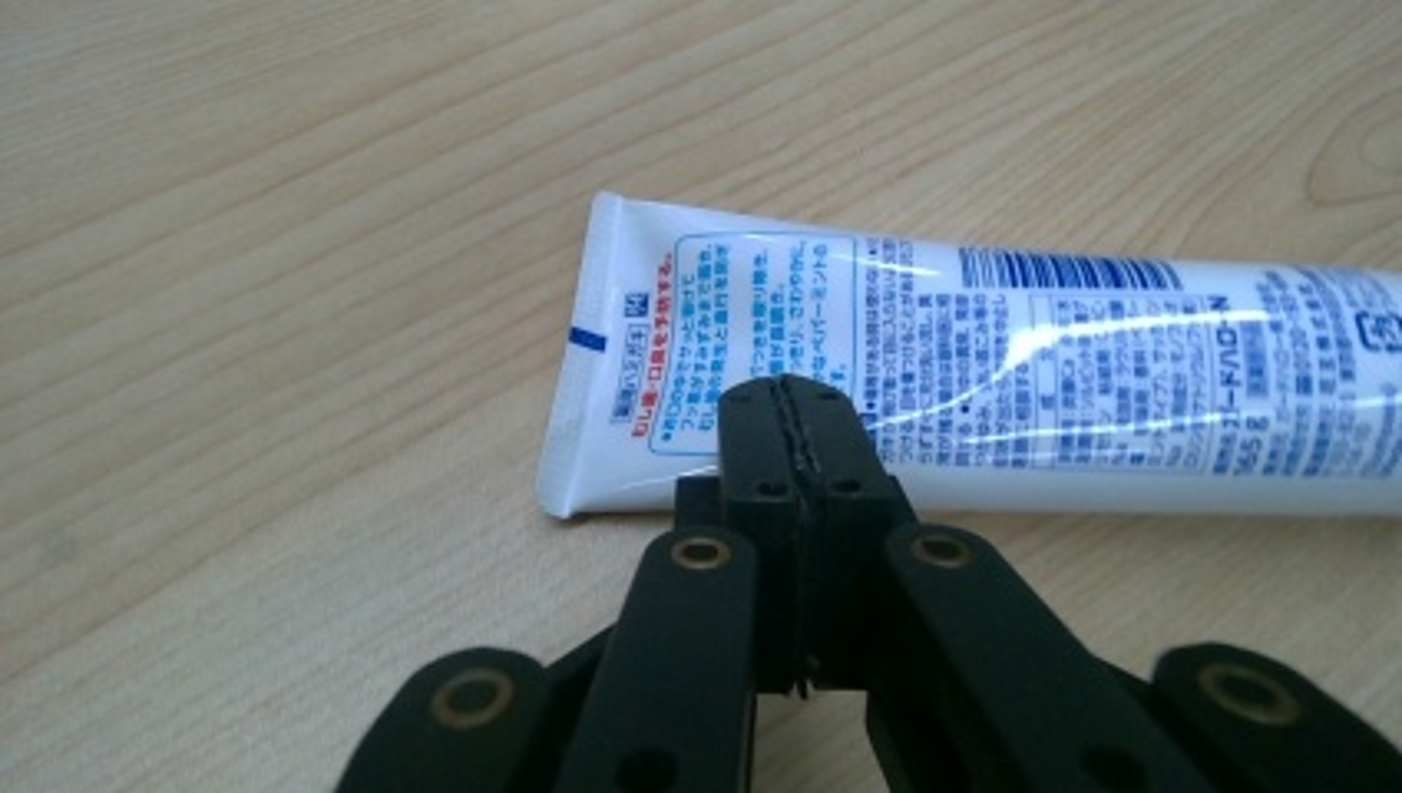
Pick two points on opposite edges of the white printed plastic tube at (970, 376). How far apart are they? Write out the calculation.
Physical size: about 4.6 cm
Edge pixels: (970, 246), (970, 507)
Size in the image = 507 - 246 = 261 px
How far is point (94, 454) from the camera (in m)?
0.121
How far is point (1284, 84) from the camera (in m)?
0.170
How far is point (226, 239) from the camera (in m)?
0.138
